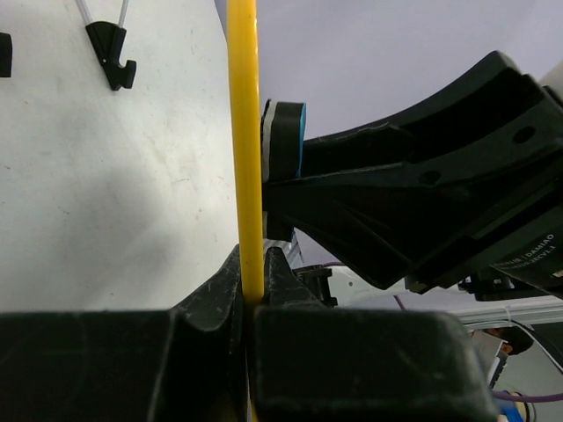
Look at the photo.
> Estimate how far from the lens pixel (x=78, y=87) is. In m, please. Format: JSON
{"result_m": 0.347}
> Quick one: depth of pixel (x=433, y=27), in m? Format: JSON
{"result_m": 0.701}
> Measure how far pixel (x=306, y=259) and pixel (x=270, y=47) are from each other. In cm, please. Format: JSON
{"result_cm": 52.9}
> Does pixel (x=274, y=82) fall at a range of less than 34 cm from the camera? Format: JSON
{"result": false}
